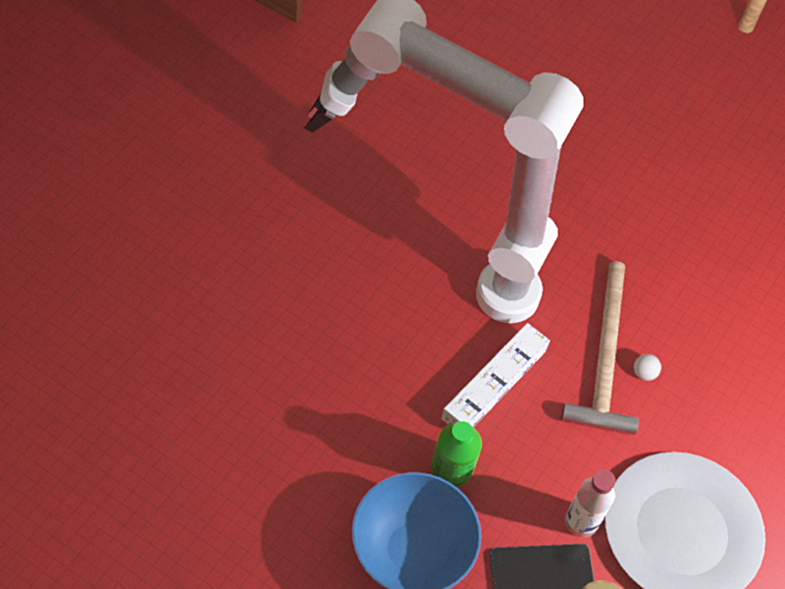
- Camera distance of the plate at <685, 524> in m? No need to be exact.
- From the viewpoint of this photo, the plate at <685, 524> is 1.9 m away.
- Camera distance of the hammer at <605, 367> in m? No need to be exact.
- From the viewpoint of this photo, the hammer at <605, 367> is 2.0 m away.
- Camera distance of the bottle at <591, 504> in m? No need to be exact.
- From the viewpoint of this photo, the bottle at <591, 504> is 1.8 m away.
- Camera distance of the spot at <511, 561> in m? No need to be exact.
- From the viewpoint of this photo, the spot at <511, 561> is 1.9 m away.
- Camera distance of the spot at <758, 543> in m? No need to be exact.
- From the viewpoint of this photo, the spot at <758, 543> is 1.9 m away.
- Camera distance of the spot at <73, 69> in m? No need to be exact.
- From the viewpoint of this photo, the spot at <73, 69> is 2.3 m away.
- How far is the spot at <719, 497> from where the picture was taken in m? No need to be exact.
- Looking through the camera, the spot at <719, 497> is about 2.0 m away.
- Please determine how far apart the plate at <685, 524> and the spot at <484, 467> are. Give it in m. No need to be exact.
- Measured point to point, the plate at <685, 524> and the spot at <484, 467> are 0.3 m apart.
